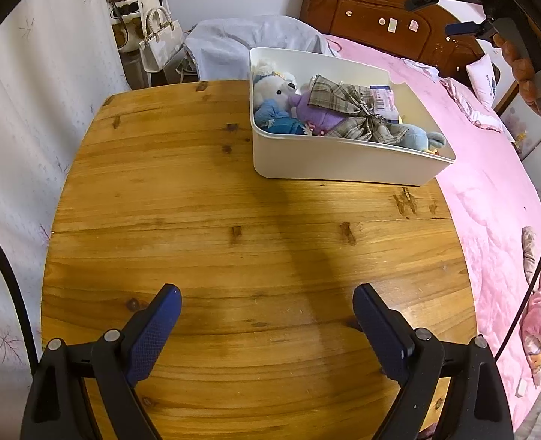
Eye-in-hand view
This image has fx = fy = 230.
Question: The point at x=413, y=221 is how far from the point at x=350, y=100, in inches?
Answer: 8.0 in

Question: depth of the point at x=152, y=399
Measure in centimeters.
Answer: 16.4 cm

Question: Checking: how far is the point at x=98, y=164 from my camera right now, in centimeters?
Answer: 27.8 cm

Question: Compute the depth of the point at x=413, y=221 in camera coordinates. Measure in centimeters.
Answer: 29.9 cm

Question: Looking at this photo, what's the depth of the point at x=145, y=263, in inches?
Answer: 9.0 in

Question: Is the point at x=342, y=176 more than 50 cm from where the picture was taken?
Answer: nope

